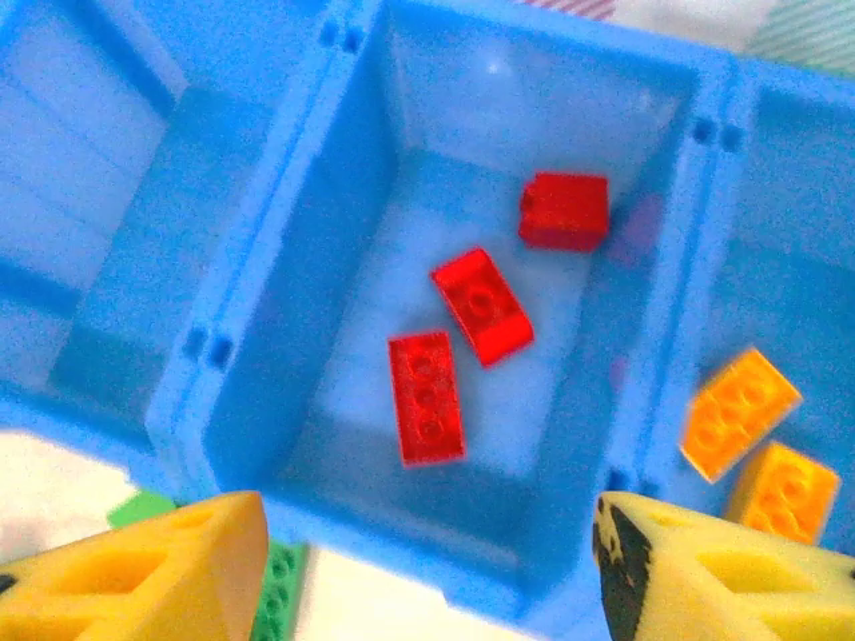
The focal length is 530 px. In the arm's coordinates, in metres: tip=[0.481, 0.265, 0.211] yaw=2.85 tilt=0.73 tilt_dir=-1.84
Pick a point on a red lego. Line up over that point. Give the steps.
Red lego: pixel (488, 313)
Going straight down, the gripper lands at: (436, 484)
Error right in the picture: about 0.029 m
Error up in the picture: about 0.086 m
Picture right, in the arm's axes = (cos(yaw), sin(yaw)) = (cos(2.85), sin(2.85)) = (-0.958, 0.287)
Picture up, in the arm's axes = (-sin(yaw), cos(yaw)) = (-0.287, -0.958)
Move = error right * picture right + error up * picture up = 0.029 * (-0.958, 0.287) + 0.086 * (-0.287, -0.958) = (-0.052, -0.074) m
Target = tip + move = (0.481, 0.265) + (-0.052, -0.074) = (0.429, 0.191) m
Length of the move = sqrt((-0.052)^2 + (-0.074)^2) = 0.090 m
Lined up before moving (within 0.02 m)? 0.090 >= 0.02, so no
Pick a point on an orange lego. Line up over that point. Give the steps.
Orange lego: pixel (738, 407)
Going straight down, the gripper lands at: (436, 484)
Error right in the picture: about 0.148 m
Error up in the picture: about 0.035 m
Picture right, in the arm's axes = (cos(yaw), sin(yaw)) = (cos(2.85), sin(2.85)) = (-0.958, 0.287)
Picture up, in the arm's axes = (-sin(yaw), cos(yaw)) = (-0.287, -0.958)
Move = error right * picture right + error up * picture up = 0.148 * (-0.958, 0.287) + 0.035 * (-0.287, -0.958) = (-0.152, 0.009) m
Target = tip + move = (0.481, 0.265) + (-0.152, 0.009) = (0.329, 0.274) m
Length of the move = sqrt((-0.152)^2 + 0.009^2) = 0.152 m
Lined up before moving (within 0.02 m)? 0.152 >= 0.02, so no
